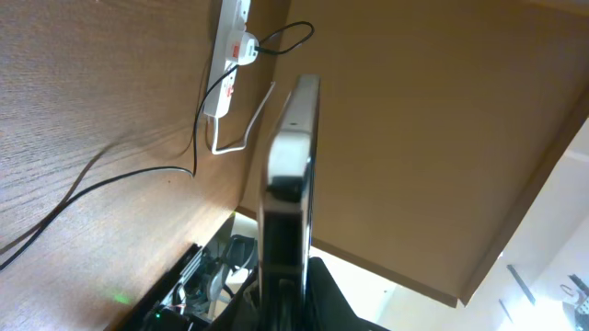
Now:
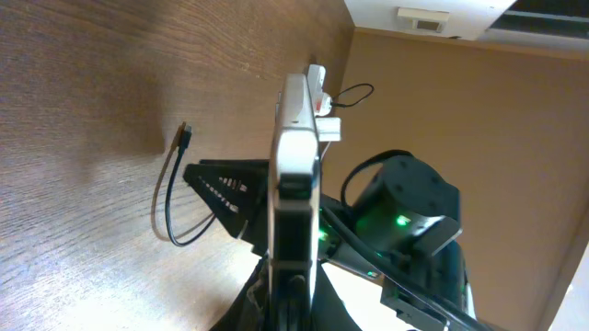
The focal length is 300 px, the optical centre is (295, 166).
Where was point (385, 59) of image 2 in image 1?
out of view
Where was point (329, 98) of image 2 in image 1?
[252, 41]
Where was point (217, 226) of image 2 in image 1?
[56, 240]
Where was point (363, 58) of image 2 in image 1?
out of view
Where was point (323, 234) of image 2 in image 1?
out of view
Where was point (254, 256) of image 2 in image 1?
[154, 245]
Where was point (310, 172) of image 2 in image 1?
moved
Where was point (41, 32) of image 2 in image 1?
out of view
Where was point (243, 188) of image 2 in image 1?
out of view
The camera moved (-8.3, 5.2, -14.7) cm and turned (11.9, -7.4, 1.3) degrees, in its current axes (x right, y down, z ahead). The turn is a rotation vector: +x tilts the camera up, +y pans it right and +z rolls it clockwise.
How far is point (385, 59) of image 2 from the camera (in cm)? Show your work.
Match in image 1: out of view, so can't triangulate
Depth by eye ≈ 97.7 cm
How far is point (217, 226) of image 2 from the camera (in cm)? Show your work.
Match in image 1: (56, 240)
Lens distortion: small
With the camera's turn undone = (56, 240) rotated by (-11.9, 7.4, -1.3) degrees = (101, 306)
Parallax in x = 101 - 217 = -116 px
Pixels from centre = 101 - 295 = -194 px
Depth = (focal length * move right - pixels from centre * move ahead) / parallax = (300 * (-8.3) - (-194) * (-14.7)) / (-116) = (-2490 - 2851.8) / (-116) = -5341.8 / (-116) = 46.1 cm
